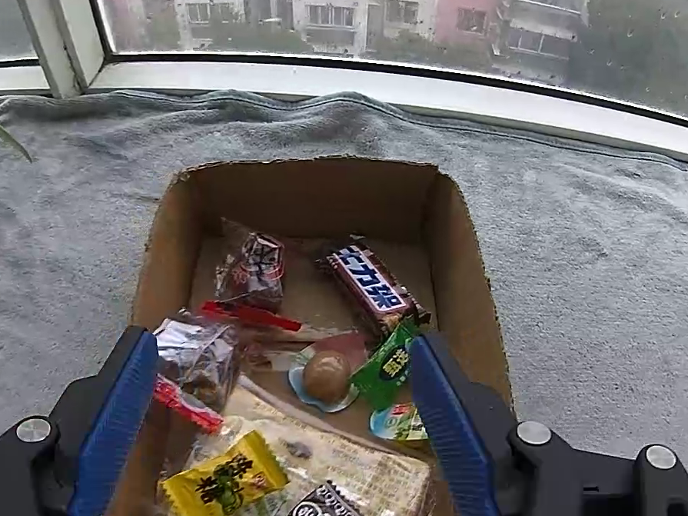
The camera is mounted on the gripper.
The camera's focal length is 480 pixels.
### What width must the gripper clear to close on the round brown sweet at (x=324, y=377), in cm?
2.6 cm.

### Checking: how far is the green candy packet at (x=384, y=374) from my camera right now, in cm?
23.8 cm.

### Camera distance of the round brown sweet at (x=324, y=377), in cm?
24.5 cm.

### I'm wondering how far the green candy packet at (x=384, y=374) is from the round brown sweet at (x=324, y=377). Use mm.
32 mm.

